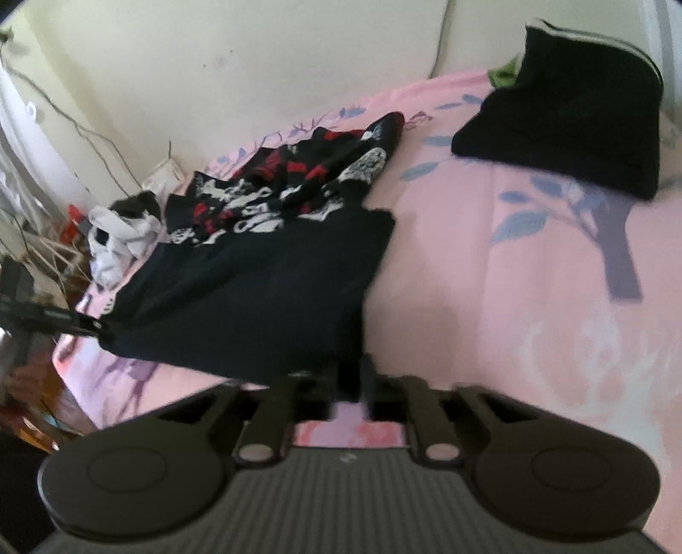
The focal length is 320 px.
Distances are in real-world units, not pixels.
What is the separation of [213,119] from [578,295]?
2.316 ft

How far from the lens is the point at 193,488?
0.042 metres

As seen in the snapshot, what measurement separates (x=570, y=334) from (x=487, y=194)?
0.461 feet

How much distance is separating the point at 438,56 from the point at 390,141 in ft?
0.712

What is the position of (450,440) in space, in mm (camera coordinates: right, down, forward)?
(21, 33, 60)

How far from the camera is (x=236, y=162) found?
62.3 centimetres

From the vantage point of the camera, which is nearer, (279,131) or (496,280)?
(496,280)

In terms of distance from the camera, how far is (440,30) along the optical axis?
340 millimetres

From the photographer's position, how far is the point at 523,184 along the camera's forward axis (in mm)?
226

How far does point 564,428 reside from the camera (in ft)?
0.181

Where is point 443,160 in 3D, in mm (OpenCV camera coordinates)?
(95, -131, 298)

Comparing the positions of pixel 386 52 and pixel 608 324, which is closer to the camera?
pixel 608 324

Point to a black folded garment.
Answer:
(567,119)

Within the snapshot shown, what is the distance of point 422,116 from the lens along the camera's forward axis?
1.259 feet

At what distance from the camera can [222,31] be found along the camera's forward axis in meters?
0.398

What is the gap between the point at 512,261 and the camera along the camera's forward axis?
199mm

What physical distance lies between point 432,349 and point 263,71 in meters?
0.553

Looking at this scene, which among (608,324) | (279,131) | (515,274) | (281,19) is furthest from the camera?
(279,131)
